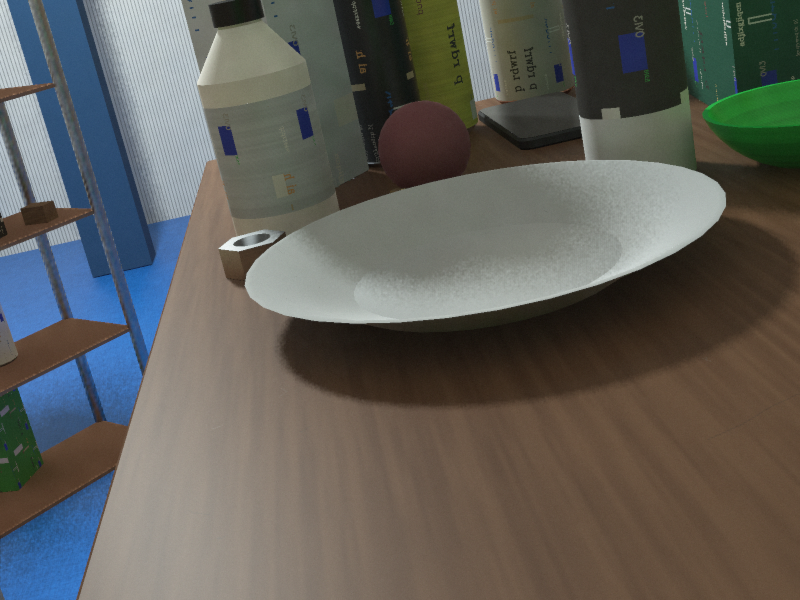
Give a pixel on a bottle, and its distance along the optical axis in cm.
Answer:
(264, 124), 62.0 cm

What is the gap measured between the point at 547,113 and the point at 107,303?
223.8 cm

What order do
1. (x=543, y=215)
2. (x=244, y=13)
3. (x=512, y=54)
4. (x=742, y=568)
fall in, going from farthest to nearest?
(x=512, y=54) > (x=244, y=13) > (x=543, y=215) > (x=742, y=568)

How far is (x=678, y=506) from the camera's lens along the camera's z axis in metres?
0.296

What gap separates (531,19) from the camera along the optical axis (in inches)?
33.91

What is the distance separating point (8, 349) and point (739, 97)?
1488 mm

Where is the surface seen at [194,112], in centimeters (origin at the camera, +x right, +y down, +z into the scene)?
(-66.7, -60.8, 354.2)

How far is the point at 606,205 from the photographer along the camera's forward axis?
542 mm

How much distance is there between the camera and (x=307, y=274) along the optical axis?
52.2 cm

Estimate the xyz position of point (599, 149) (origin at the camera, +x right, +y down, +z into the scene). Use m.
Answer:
(0.109, -0.082, 0.596)

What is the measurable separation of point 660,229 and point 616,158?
0.113 m

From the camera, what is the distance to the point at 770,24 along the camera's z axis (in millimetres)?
658

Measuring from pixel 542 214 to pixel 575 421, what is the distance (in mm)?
223

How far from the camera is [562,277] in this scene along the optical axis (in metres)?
0.473

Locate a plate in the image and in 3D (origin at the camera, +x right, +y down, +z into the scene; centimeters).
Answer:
[486,245], at (4.3, -2.7, 53.8)

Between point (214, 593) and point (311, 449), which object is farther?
point (311, 449)

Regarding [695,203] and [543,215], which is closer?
[695,203]

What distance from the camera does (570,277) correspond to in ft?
1.545

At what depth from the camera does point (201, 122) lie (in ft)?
11.659
